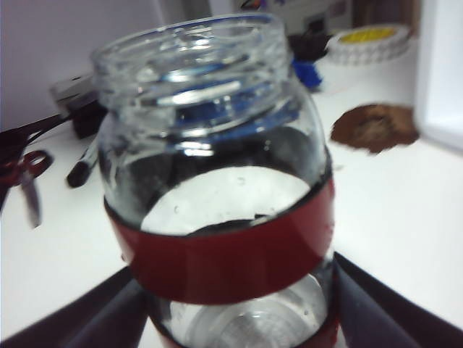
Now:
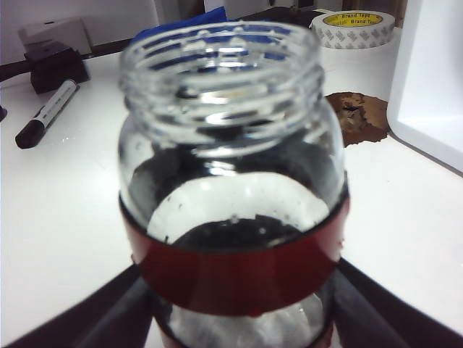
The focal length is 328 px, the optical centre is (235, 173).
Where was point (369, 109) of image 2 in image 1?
[395, 116]
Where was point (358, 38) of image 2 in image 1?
[375, 52]
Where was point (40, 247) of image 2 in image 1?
[98, 273]
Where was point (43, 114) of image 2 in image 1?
[87, 155]
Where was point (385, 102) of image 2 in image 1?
[411, 107]
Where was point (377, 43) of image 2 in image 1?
[395, 54]
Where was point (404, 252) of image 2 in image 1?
[453, 247]
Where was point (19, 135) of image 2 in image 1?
[69, 175]
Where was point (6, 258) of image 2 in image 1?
[69, 286]
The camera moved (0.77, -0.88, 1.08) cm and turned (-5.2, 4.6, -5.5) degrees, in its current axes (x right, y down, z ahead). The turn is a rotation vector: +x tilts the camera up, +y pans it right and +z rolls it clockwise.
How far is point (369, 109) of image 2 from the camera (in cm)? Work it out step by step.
Same point in image 1: (395, 116)
Lens distortion: small
With the camera's turn undone = (395, 116) rotated by (5.2, -4.6, 5.5) degrees = (372, 102)
Shift in y = 102 − 109 = -7 px, too small to triangulate
Depth ≈ 29.7 cm
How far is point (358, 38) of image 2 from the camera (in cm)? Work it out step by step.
Same point in image 1: (375, 52)
Lens distortion: small
With the camera's turn undone = (375, 52) rotated by (5.2, -4.6, 5.5) degrees = (362, 35)
Shift in x = 362 − 358 = 4 px, too small to triangulate
Depth ≈ 42.2 cm
